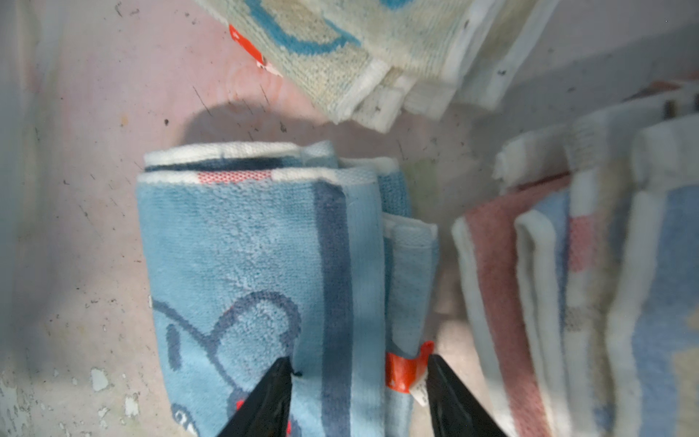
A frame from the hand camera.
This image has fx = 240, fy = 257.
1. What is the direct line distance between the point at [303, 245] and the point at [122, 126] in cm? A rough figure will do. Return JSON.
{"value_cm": 15}
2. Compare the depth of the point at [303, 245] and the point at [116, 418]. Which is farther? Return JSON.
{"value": "point at [116, 418]"}
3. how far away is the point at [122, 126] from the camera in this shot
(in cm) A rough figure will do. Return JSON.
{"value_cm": 15}
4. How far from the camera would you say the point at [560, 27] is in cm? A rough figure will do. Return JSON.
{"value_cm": 9}
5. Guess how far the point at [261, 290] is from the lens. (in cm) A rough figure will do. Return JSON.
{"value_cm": 10}
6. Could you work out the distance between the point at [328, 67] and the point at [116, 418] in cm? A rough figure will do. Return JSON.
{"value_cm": 29}
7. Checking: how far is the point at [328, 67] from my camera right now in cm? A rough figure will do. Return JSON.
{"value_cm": 9}
